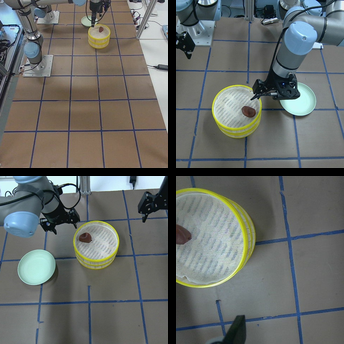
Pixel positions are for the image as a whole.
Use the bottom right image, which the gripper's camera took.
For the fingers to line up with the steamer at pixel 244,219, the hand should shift 101 mm to the left.
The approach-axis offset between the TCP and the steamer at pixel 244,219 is 242 mm.
